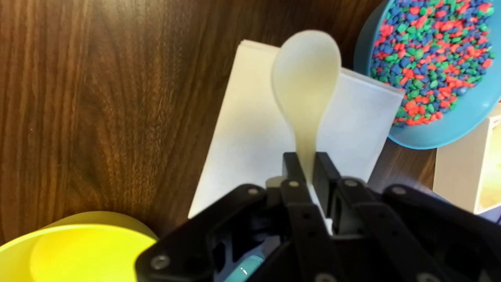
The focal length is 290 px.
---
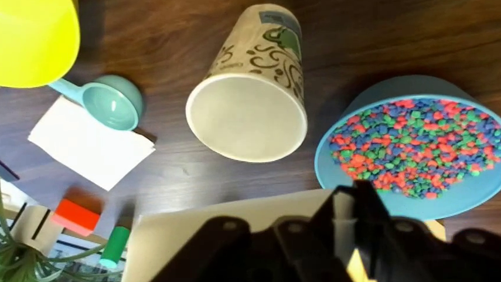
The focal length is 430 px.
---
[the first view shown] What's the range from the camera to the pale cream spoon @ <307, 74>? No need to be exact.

approx. 17 centimetres

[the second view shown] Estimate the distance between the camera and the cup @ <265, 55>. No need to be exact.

approx. 31 centimetres

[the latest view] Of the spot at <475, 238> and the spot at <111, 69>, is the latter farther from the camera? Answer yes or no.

yes

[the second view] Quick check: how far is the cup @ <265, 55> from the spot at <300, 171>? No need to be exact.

approx. 24 centimetres

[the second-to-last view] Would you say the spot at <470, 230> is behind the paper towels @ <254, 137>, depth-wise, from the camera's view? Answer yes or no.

no

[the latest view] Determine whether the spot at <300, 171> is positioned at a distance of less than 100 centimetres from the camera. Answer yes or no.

yes

